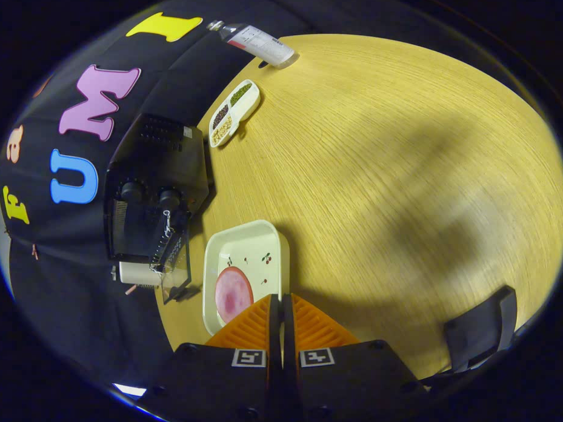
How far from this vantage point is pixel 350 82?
186mm

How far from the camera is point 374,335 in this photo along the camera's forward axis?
12.1cm

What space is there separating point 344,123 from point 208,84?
66.1 centimetres

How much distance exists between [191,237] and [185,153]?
199mm

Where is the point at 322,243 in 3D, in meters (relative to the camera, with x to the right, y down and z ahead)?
(0.039, 0.034, 0.181)

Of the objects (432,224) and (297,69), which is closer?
(432,224)

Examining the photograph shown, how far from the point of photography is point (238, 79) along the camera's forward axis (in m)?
0.424

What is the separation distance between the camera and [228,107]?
0.354 meters

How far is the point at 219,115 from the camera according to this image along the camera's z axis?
0.374 m

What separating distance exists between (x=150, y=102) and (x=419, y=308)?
895 millimetres

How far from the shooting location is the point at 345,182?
0.177 m

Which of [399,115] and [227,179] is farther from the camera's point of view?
[227,179]

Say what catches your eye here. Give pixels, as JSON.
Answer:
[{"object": "bottle", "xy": [257, 42]}]

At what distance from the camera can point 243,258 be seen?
0.215 metres

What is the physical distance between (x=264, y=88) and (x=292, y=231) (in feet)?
1.043

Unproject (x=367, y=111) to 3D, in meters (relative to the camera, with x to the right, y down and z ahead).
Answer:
(0.090, -0.121, 0.169)

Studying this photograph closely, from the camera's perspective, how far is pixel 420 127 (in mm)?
129

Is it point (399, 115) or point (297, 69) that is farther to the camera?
point (297, 69)
